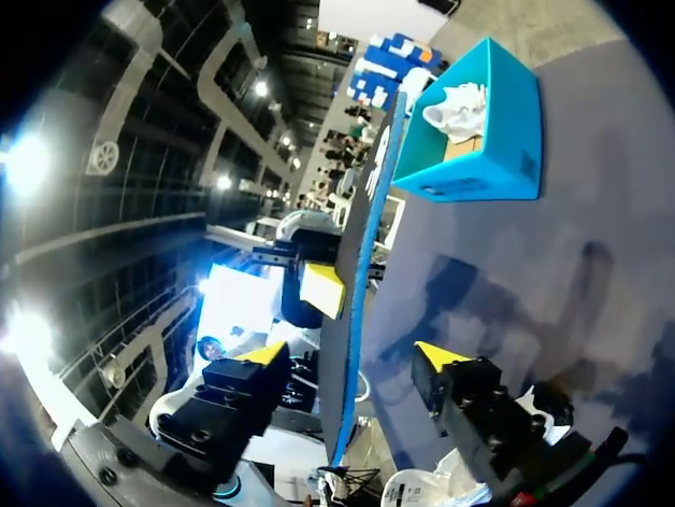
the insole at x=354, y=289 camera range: 10.5 centimetres
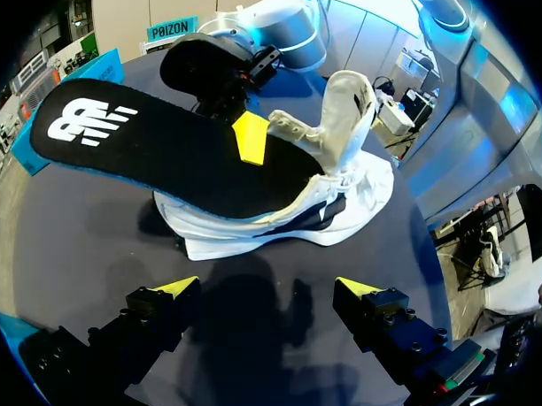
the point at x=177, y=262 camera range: 18.3 centimetres
